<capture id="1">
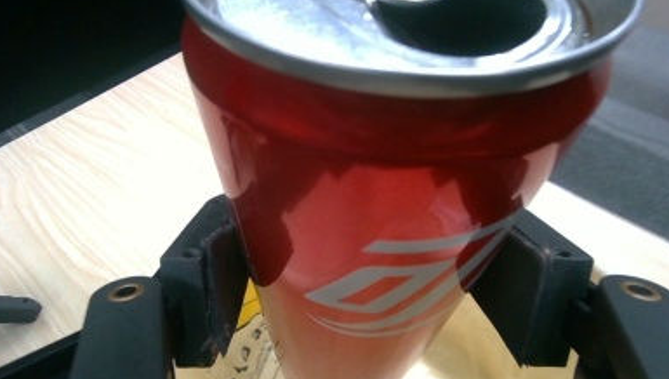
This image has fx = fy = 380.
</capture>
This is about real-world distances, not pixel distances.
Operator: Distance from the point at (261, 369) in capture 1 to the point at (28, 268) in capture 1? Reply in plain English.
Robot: 0.220 meters
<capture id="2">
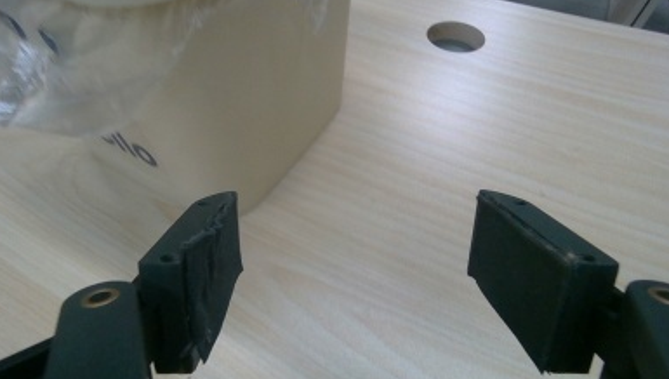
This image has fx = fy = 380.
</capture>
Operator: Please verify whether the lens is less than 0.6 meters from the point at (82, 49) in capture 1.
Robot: No
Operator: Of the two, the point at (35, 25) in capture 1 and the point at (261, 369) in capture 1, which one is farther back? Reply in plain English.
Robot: the point at (35, 25) in capture 1
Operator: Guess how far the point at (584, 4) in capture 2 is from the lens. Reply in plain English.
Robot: About 1.589 meters from the camera.
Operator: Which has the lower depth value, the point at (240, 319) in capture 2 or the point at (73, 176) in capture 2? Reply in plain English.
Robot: Pretty sure it's the point at (240, 319) in capture 2.
